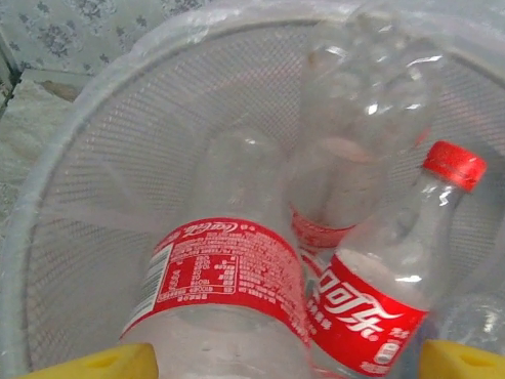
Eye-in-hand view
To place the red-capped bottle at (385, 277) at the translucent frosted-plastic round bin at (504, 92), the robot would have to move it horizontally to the right in the image.
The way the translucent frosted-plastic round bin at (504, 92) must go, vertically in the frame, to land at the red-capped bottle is down.
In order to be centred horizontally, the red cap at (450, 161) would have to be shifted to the left.
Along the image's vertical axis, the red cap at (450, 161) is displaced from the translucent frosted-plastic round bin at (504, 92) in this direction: down.
